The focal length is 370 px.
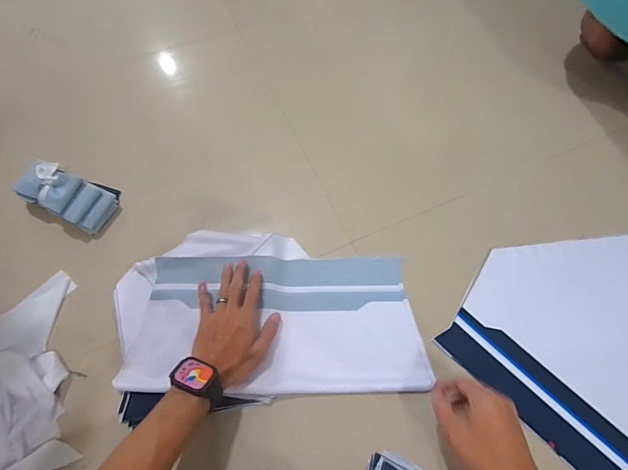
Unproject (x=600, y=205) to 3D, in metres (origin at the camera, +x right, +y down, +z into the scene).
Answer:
(0.559, -0.057, 0.722)

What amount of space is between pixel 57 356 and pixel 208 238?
0.895 ft

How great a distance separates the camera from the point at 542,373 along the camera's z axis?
52.4 cm

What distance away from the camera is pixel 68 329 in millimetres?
571

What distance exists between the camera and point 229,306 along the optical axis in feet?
1.72

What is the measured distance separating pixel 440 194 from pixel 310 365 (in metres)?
0.62

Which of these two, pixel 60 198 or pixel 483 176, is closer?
pixel 60 198

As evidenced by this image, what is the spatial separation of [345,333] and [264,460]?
199 millimetres

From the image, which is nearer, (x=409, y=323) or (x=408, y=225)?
(x=409, y=323)

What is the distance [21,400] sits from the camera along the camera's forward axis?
1.628ft

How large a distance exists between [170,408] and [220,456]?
0.13 m

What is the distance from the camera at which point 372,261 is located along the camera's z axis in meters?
0.60

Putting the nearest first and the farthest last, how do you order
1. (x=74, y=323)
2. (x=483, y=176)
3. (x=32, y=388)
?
1. (x=32, y=388)
2. (x=74, y=323)
3. (x=483, y=176)

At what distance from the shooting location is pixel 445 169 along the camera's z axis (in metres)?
0.97

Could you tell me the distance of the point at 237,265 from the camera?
0.56 metres

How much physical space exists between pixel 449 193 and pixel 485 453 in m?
0.69

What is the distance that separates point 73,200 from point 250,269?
0.32 metres

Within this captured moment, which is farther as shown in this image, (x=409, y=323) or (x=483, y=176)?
(x=483, y=176)

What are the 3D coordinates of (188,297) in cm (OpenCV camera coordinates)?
(-19.2, 9.6, 56.5)

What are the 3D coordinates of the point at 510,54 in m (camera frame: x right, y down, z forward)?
(0.467, -0.429, 0.879)

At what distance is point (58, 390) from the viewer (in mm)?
520

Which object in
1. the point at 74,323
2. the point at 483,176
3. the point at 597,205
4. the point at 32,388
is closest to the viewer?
the point at 32,388

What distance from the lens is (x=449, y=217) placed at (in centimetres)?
93.3
